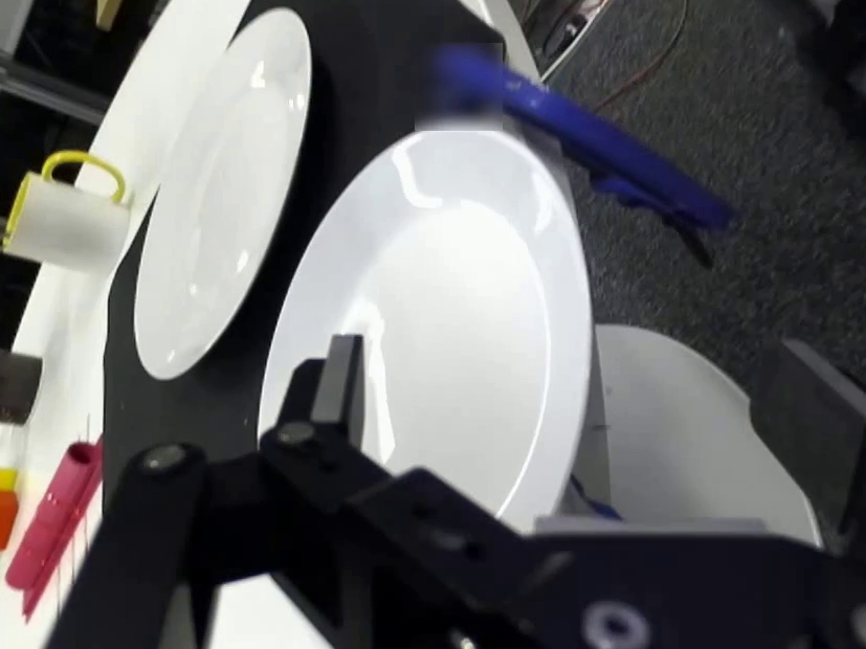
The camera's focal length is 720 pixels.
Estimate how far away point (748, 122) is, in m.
1.037
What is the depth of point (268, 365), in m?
0.334
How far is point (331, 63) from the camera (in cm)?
41.7
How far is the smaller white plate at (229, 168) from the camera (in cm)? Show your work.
Real size ~ 24.1 cm
Edges: (159, 379), (283, 8)
Apparent size = sqrt((283 - 159)**2 + (379 - 8)**2) = 391 px
Depth = focal length * real size / apparent size = 720 * 24.1 / 391 = 44.4 cm
